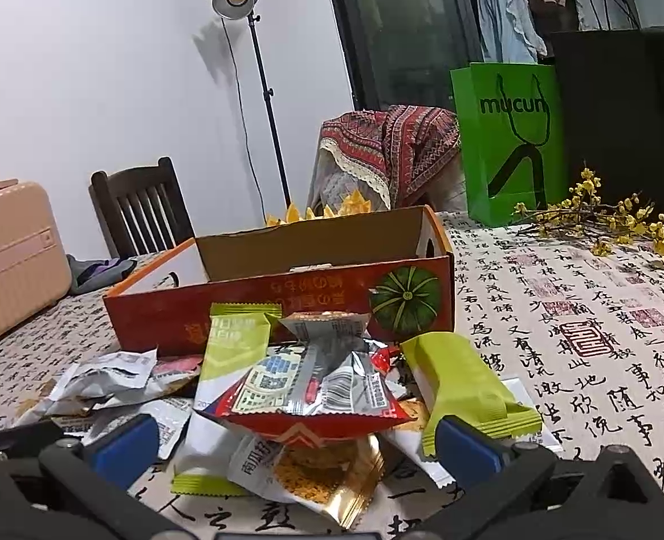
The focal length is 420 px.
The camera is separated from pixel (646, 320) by 0.309 m.
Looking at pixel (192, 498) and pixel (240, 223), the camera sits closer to pixel (192, 498).
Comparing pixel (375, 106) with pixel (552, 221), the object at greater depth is pixel (375, 106).
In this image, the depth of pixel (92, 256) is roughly 0.995 m.
